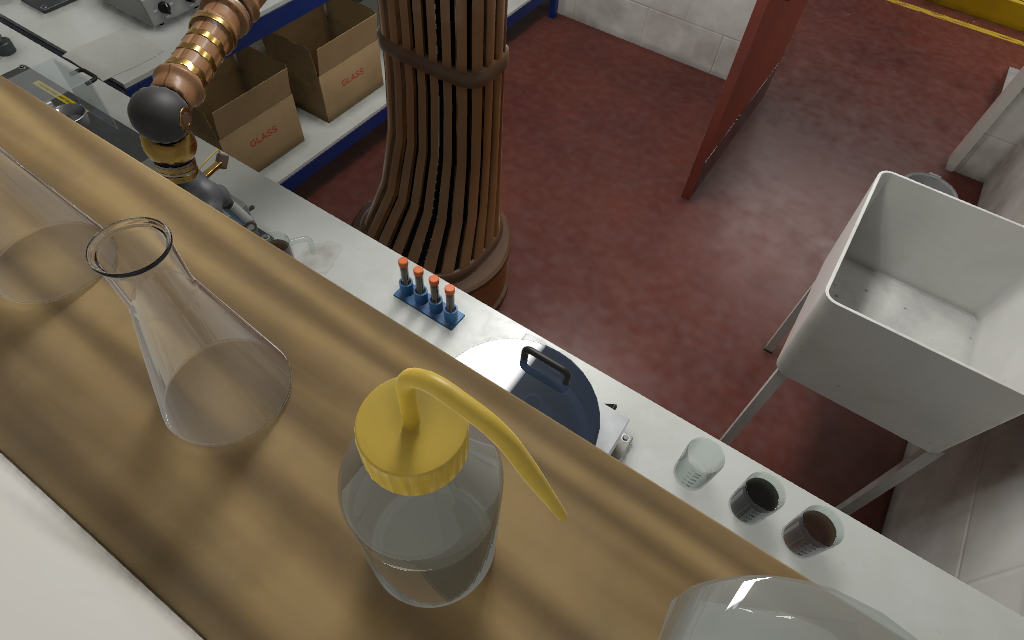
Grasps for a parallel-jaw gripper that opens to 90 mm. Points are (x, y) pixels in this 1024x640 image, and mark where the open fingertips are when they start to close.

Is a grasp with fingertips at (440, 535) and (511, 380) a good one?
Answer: Yes

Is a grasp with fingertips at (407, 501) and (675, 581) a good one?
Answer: No

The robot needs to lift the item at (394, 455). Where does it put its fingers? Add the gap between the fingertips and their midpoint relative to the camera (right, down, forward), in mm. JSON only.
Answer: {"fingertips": [[410, 507], [479, 365]], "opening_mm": 56, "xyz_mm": [-22, 38, 206]}

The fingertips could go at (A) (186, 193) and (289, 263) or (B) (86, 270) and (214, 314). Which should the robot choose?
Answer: B

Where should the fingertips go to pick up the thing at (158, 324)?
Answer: [[106, 329], [221, 271]]

